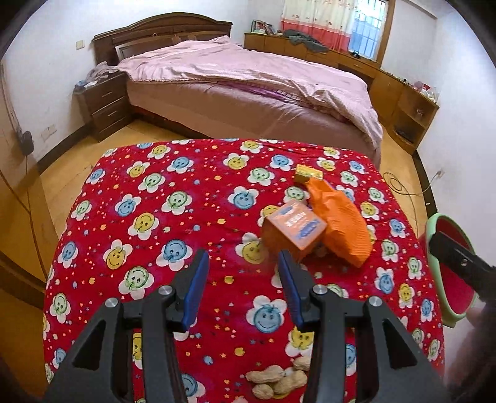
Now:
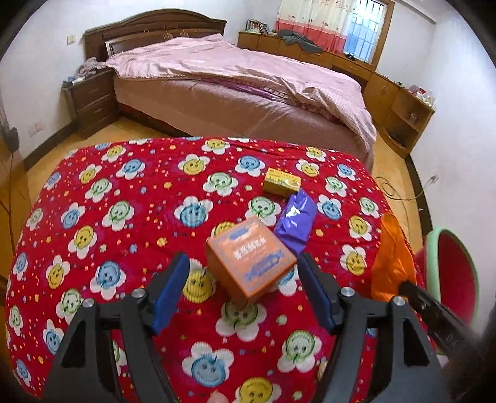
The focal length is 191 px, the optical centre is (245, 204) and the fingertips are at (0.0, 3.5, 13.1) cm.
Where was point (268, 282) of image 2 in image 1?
[312, 241]
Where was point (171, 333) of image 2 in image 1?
[237, 290]
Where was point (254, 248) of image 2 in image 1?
[298, 219]
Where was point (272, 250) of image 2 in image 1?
[311, 219]
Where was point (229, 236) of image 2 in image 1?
[280, 212]
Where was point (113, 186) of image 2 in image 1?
[166, 179]
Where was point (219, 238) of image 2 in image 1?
[273, 214]
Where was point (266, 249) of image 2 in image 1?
[307, 219]
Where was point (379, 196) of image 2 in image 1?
[384, 187]
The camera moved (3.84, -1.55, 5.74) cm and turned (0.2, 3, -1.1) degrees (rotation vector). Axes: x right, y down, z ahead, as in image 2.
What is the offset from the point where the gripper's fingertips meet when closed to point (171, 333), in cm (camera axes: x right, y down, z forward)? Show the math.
Same point in image 1: (237, 290)
Lens distortion: too large to triangulate
Depth: about 11.5 cm
Right of the camera: about -5.7 cm
Down from the camera: about 9.9 cm
Offset = (right, down, depth) - fingertips = (-5.7, 9.9, 11.5) - (0.0, 3.5, 13.1) = (-5.7, 6.4, -1.6) cm
Would closing now pinch that exact spot? no
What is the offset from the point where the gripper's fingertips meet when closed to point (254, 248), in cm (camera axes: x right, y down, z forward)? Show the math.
Same point in image 1: (298, 219)
Lens distortion: too large to triangulate
Depth: about 12.5 cm
Right of the camera = (x - centre x) * depth / focal length = (254 - 245) * 12.5 / 191 = 0.6 cm
Down from the camera = (y - centre y) * depth / focal length = (248 - 204) * 12.5 / 191 = 2.9 cm
Offset = (right, down, depth) - fingertips = (0.6, 2.9, 12.5) - (0.0, 3.5, 13.1) = (0.6, -0.6, -0.6) cm
Would closing now pinch that exact spot? yes
